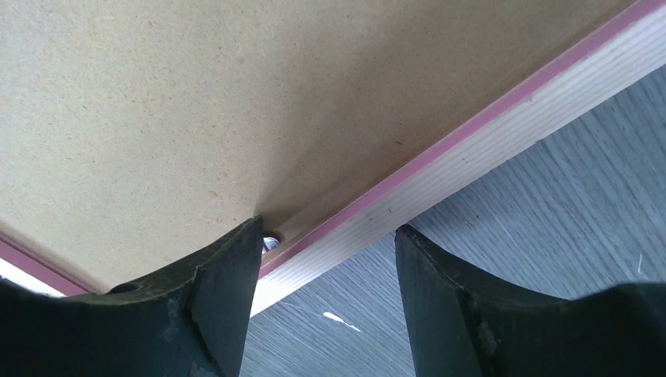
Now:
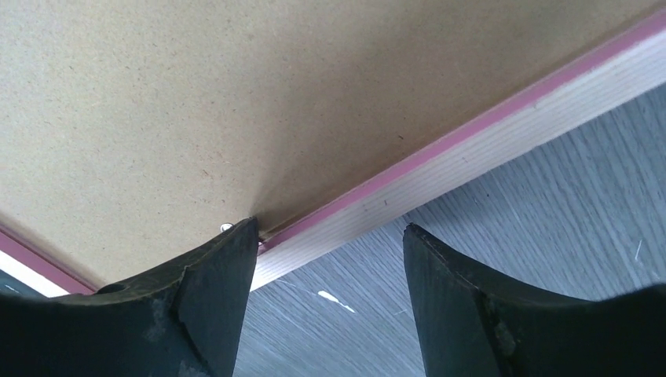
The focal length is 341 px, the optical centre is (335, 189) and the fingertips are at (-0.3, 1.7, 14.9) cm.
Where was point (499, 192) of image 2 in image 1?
[488, 213]
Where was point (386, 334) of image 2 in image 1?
[394, 351]
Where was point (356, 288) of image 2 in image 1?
[360, 309]
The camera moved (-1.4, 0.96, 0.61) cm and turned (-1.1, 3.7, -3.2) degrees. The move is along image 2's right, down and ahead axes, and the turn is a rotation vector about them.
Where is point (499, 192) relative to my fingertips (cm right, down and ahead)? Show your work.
Same point in image 1: (488, 213)
Lens distortion: small
Without the rotation = (488, 213) rotated by (1.1, -3.7, 3.2) degrees = (461, 214)
Shift in x = 461 - 499 = -38 px
Pixels from centre = 461 - 335 = 126 px
Depth = (focal length × move right - pixels from centre × move ahead) / shift = (341 × (-1.4) - 126 × 0.61) / (-38) = (-477.4 - 76.86) / (-38) = -554.26 / (-38) = 14.6 cm
Right of the camera = (x - centre x) × depth / focal length = (499 - 335) × 14.6 / 341 = 7.0 cm
Down from the camera = (y - centre y) × depth / focal length = (192 - 189) × 14.6 / 341 = 0.1 cm
From the fingertips = (right, down, depth) - fingertips = (7.0, 0.1, 14.6) - (-0.3, 1.7, 14.9) = (7.3, -1.6, -0.3) cm
Would closing now pinch that exact spot? no
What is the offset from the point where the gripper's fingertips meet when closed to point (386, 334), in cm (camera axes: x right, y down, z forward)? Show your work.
Same point in image 1: (394, 351)
Lens distortion: small
Without the rotation = (394, 351) rotated by (1.1, -3.7, 3.2) degrees = (362, 344)
Shift in x = 362 - 386 = -24 px
Pixels from centre = 362 - 335 = 27 px
Depth = (focal length × move right - pixels from centre × move ahead) / shift = (341 × (-1.4) - 27 × 0.61) / (-24) = (-477.4 - 16.47) / (-24) = -493.87 / (-24) = 20.6 cm
Right of the camera = (x - centre x) × depth / focal length = (386 - 335) × 20.6 / 341 = 3.1 cm
Down from the camera = (y - centre y) × depth / focal length = (334 - 189) × 20.6 / 341 = 8.8 cm
From the fingertips = (right, down, depth) - fingertips = (3.1, 8.8, 20.6) - (-0.3, 1.7, 14.9) = (3.4, 7.1, 5.7) cm
Would closing now pinch that exact spot? no
